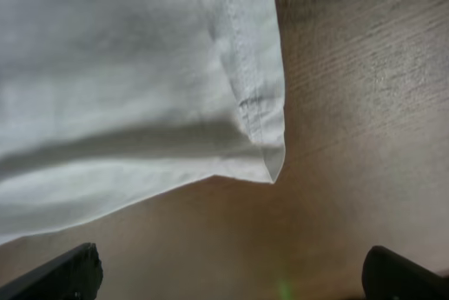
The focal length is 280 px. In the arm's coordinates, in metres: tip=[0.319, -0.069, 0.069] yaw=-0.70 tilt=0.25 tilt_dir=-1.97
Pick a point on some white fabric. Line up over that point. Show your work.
White fabric: at (122, 91)
Going straight down, the gripper lands at: (222, 130)
Offset right in the picture ≈ -0.049 m
Offset up in the picture ≈ 0.025 m
Picture right, in the arm's axes = (cos(yaw), sin(yaw)) = (cos(-0.70), sin(-0.70)) = (0.765, -0.644)
Picture up, in the arm's axes = (-sin(yaw), cos(yaw)) = (0.644, 0.765)
Move = offset right × picture right + offset up × picture up = -0.049 × (0.765, -0.644) + 0.025 × (0.644, 0.765) = (-0.021, 0.051) m
Goal = tip + move = (0.319, -0.069) + (-0.021, 0.051) = (0.298, -0.018) m
Distance to move = √((-0.021)² + 0.051²) = 0.055 m
Lined up to begin with (within 0.02 m)? 0.055 ≥ 0.02, so no
